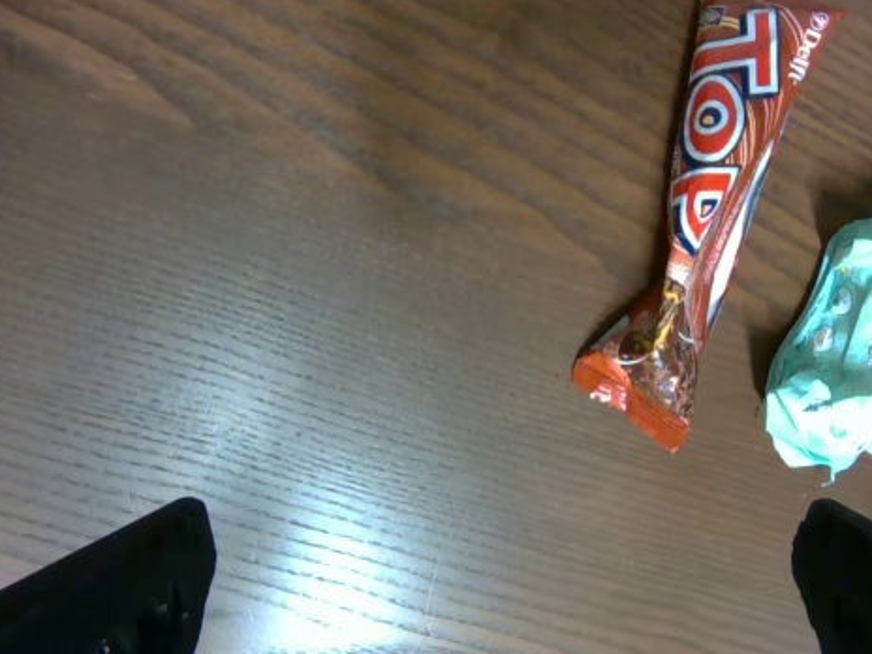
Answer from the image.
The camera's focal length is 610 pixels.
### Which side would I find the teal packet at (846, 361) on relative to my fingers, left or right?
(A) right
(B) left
A

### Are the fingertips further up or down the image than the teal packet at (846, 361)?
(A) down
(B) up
A

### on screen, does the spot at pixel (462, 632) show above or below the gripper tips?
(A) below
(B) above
A

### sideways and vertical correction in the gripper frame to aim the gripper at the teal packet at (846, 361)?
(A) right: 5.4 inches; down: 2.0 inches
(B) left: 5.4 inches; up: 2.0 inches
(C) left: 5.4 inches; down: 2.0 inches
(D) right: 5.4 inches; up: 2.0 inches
A

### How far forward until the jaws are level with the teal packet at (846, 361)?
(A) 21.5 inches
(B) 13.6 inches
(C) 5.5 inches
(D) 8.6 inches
C

